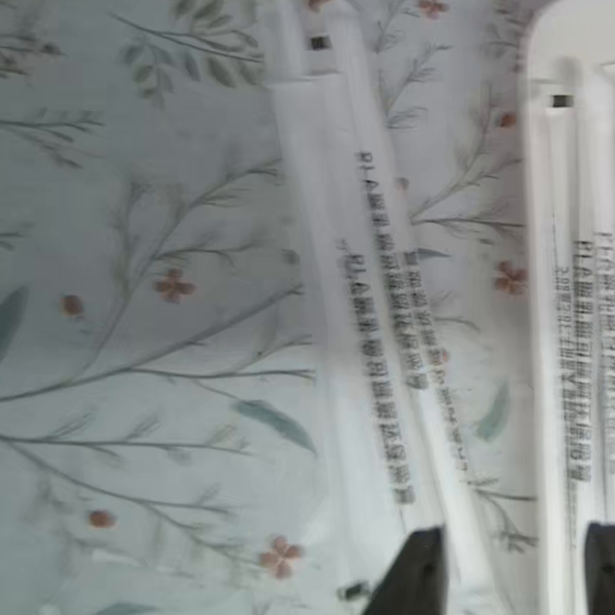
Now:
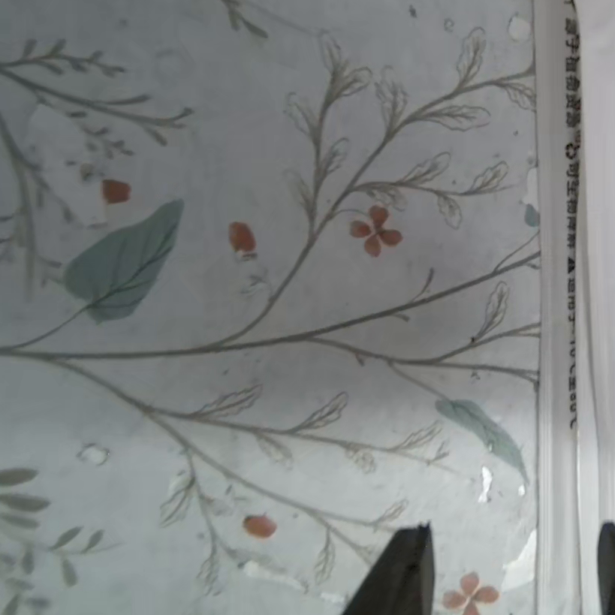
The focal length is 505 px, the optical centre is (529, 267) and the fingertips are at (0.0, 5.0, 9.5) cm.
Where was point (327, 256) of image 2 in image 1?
[138, 309]
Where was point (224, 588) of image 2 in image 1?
[77, 572]
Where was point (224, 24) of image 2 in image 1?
[50, 164]
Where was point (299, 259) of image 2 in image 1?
[118, 314]
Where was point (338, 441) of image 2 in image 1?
[159, 444]
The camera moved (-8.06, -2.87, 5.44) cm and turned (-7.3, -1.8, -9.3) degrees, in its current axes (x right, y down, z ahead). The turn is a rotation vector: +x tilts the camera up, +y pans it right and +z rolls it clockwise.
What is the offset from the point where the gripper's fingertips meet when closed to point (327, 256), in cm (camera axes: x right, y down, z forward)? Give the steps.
Match in image 1: (138, 309)
Lens distortion: small
Corrected for the turn = (138, 309) rotated by (7.3, 1.8, 9.3) degrees = (164, 183)
Disparity in x = 164 − 327 = -163 px
Pixels from centre = 164 − 529 = -365 px
Depth = (focal length × move right − pixels from centre × move ahead) / disparity = (505 × (-8.06) − (-365) × 5.44) / (-163) = (-4070.3 − (-1985.6)) / (-163) = -2084.7 / (-163) = 12.8 cm
Right of the camera = (x − centre x) × depth / focal length = (327 − 529) × 12.8 / 505 = -5.1 cm
Down from the camera = (y − centre y) × depth / focal length = (256 − 267) × 12.8 / 505 = -0.3 cm
From the fingertips = (right, down, depth) − fingertips = (-5.1, -0.3, 12.8) − (0.0, 5.0, 9.5) = (-5.1, -5.3, 3.3) cm
Between the fingers? no
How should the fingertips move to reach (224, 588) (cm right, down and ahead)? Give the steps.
Match in image 1: (77, 572)
Lens distortion: small
Corrected for the turn = (77, 572) rotated by (7.3, 1.8, 9.3) degrees = (94, 416)
Disparity in y = 416 − 588 = -172 px
Pixels from centre = 416 − 267 = 149 px
Depth = (focal length × move down − pixels from centre × move ahead) / disparity = (505 × (-2.87) − 149 × 5.44) / (-172) = (-1449.35 − 810.56) / (-172) = -2259.91 / (-172) = 13.1 cm
Right of the camera ≈ -7.9 cm
Down from the camera ≈ 7.8 cm
From the fingertips = (right, down, depth) − fingertips = (-7.9, 7.8, 13.1) − (0.0, 5.0, 9.5) = (-7.9, 2.8, 3.6) cm
Between the fingers? no
